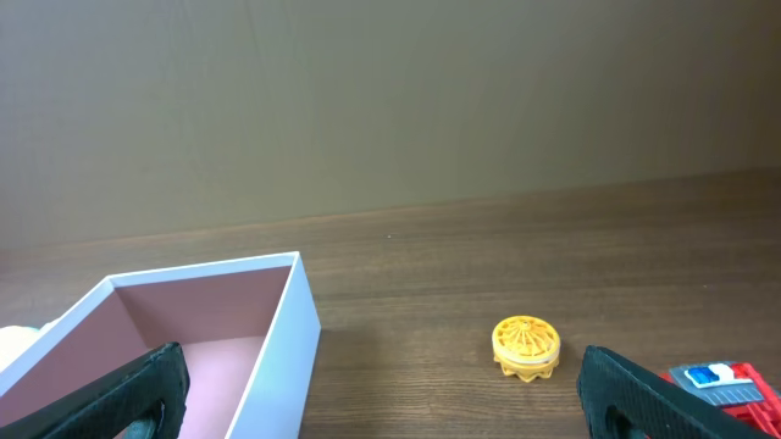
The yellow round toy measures 5 cm across.
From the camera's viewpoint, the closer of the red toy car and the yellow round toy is the red toy car.
